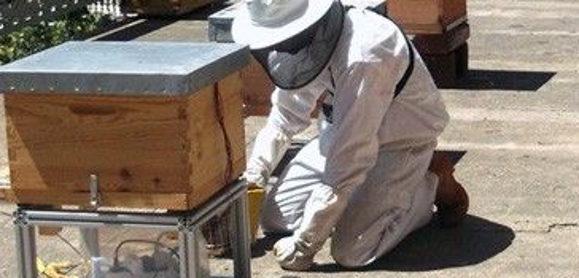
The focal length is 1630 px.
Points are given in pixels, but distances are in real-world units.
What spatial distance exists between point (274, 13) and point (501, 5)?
892 centimetres

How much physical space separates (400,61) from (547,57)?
559cm

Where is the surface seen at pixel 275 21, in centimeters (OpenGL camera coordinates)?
(-6, 49, -683)

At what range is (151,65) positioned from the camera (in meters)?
6.32

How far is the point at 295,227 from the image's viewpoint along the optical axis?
25.9 feet

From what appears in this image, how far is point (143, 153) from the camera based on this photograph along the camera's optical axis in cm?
626

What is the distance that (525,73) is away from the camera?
12.0 m

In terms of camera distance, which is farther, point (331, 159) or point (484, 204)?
point (484, 204)

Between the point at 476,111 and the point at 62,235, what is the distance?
139 inches

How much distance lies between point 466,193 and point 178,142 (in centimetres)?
257

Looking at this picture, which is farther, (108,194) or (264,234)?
(264,234)

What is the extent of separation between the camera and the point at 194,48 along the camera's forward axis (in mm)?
6734

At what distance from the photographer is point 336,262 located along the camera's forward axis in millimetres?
7484

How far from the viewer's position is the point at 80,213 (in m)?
6.47

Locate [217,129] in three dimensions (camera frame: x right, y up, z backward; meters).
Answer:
(-0.29, 0.04, -6.53)

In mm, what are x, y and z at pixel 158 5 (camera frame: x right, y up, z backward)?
(-1211, 1234, -15076)

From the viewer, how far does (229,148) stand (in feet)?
22.0

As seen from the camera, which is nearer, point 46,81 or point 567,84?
point 46,81

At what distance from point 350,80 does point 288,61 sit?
0.94ft

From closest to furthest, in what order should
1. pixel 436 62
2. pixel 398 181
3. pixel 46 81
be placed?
pixel 46 81, pixel 398 181, pixel 436 62

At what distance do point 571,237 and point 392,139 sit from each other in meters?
1.00

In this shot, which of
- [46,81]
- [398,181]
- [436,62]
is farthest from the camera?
[436,62]

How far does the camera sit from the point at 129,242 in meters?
6.71
